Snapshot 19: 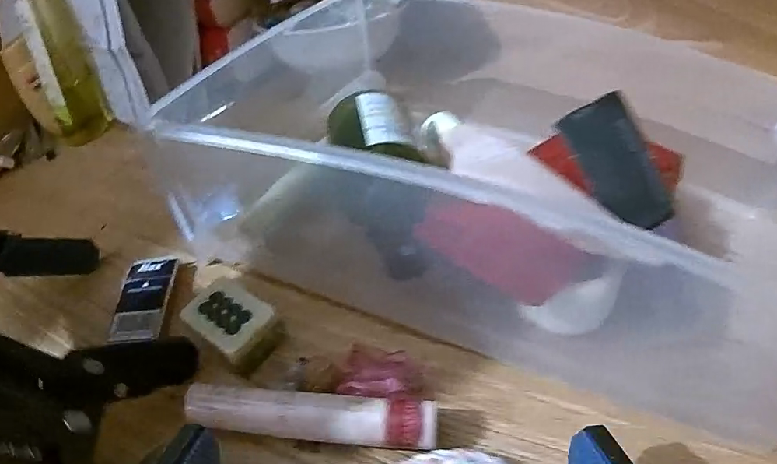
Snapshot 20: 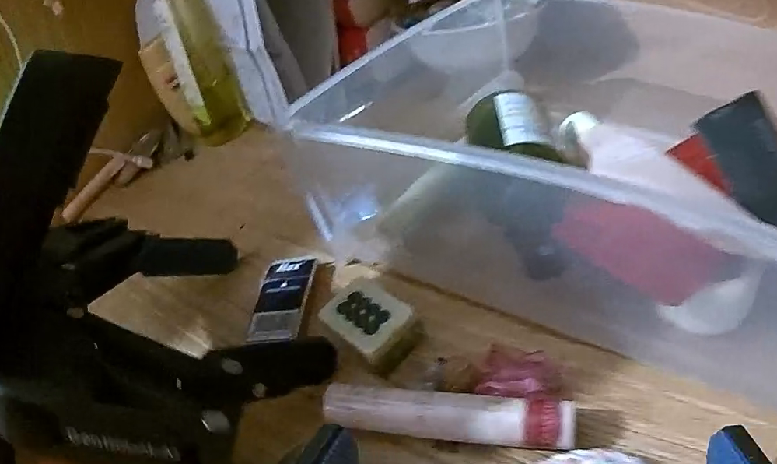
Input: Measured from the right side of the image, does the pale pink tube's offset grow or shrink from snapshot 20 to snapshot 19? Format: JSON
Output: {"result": "grow"}
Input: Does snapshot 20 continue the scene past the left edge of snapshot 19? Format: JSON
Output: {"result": "yes"}
